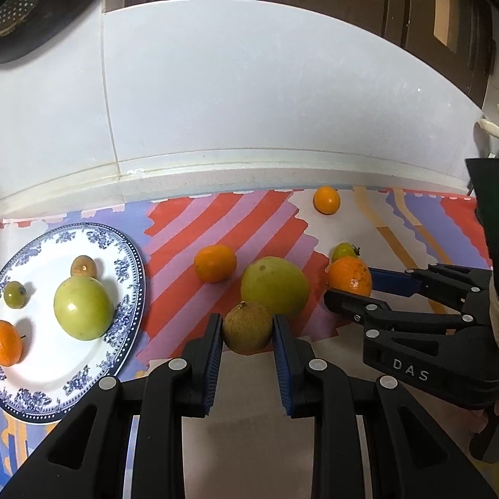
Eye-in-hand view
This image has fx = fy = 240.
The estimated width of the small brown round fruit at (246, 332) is 2.3 centimetres.
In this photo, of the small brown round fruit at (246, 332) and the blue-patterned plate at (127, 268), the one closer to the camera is the small brown round fruit.
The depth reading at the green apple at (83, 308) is 13.0 centimetres.
